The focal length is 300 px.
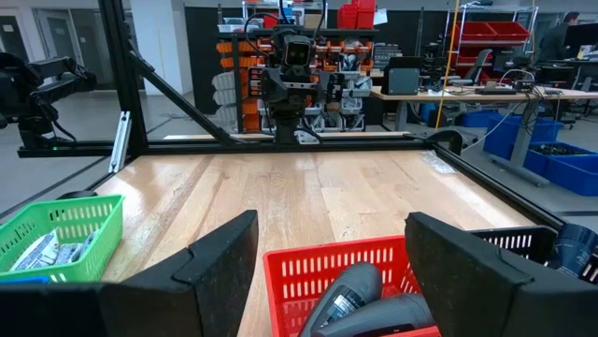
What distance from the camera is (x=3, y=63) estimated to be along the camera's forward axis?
60.7 centimetres

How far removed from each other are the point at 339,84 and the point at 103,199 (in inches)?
17.32

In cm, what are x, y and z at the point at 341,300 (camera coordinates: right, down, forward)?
(3.4, 10.7, 24.7)

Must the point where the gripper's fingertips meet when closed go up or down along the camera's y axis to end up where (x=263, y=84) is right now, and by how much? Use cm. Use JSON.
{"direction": "up", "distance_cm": 17.1}

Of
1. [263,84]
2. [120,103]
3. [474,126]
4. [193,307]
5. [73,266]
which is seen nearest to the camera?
[193,307]

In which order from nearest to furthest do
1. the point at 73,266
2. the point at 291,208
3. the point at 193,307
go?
the point at 193,307, the point at 73,266, the point at 291,208

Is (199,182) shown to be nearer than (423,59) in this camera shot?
Yes

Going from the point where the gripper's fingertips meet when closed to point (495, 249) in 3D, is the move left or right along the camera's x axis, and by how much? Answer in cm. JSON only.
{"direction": "right", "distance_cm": 3.7}

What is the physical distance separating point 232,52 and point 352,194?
2238 mm

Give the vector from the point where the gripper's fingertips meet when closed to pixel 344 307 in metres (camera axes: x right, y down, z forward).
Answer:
(0.025, 0.092, 0.132)

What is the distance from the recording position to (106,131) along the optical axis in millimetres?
3085

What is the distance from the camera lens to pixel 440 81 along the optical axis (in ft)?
8.74

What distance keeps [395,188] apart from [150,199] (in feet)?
1.41

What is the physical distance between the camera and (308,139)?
2.538ft

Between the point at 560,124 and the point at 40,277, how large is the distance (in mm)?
3892

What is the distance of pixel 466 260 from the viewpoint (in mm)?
70

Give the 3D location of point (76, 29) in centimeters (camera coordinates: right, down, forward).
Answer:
(-352.6, -220.3, 467.9)

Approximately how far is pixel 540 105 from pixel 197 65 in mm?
3670

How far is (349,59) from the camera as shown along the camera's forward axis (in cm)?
219.1

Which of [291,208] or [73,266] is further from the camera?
[291,208]

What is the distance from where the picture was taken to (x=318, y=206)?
488 millimetres

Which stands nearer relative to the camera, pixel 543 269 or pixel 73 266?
pixel 543 269

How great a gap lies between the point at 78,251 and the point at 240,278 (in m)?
0.36

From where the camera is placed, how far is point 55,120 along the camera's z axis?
2.339 ft

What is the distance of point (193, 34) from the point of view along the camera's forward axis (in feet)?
11.84

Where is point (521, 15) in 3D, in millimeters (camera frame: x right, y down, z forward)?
(3360, -2337, 4514)

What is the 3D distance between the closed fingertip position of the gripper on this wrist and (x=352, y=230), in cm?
32.5
